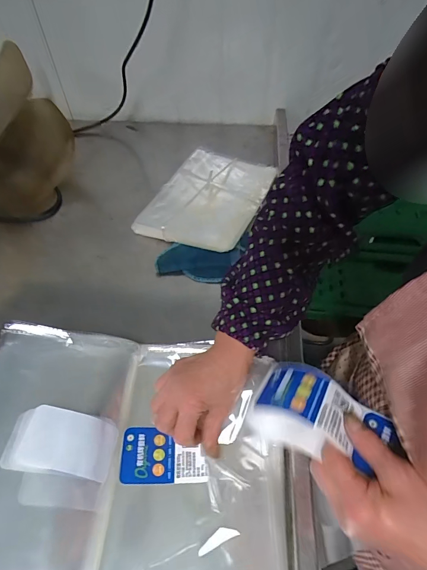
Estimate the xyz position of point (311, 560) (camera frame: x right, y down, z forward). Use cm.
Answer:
(9.1, 25.7, 29.1)

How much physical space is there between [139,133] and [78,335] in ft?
1.887

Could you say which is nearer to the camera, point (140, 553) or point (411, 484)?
point (411, 484)

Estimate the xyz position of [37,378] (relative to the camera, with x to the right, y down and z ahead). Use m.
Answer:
(-0.208, 0.112, 0.386)

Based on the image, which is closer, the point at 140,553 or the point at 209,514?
the point at 140,553

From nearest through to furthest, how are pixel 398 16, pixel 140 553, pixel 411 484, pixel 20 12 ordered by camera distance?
pixel 411 484 < pixel 140 553 < pixel 398 16 < pixel 20 12

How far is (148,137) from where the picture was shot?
814mm

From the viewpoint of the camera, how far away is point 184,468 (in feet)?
1.165

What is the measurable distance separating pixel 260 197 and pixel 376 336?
436 millimetres

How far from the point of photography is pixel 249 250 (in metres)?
0.381

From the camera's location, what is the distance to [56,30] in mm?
895

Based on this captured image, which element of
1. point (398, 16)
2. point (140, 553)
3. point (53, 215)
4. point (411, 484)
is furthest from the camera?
point (398, 16)

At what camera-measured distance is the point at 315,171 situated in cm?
32.5

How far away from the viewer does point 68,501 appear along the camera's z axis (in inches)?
12.34

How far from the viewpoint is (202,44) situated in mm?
801

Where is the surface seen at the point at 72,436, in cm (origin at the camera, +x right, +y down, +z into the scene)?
(-15.1, 16.3, 34.5)

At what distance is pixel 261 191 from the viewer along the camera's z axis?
2.186 feet

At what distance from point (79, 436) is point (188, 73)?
78.6 centimetres

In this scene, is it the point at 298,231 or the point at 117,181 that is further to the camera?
the point at 117,181

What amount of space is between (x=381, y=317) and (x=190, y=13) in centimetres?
73.6

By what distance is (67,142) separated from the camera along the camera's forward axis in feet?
2.214

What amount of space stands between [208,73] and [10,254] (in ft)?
1.978

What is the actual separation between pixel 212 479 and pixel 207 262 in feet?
1.036
